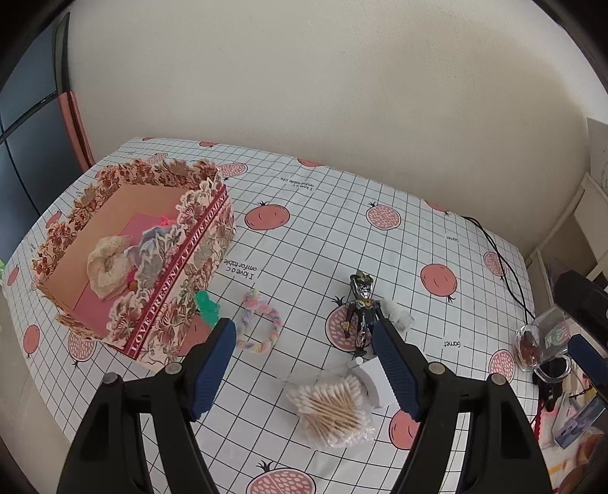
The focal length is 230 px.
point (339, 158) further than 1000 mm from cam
No
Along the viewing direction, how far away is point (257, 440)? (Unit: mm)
Maybe 183 mm.
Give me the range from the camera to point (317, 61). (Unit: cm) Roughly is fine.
That's 36 cm.
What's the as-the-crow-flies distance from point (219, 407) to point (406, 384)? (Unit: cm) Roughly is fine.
Close to 21 cm.
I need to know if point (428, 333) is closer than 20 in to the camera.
Yes
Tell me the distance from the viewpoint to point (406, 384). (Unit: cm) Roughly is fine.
Approximately 7 cm.
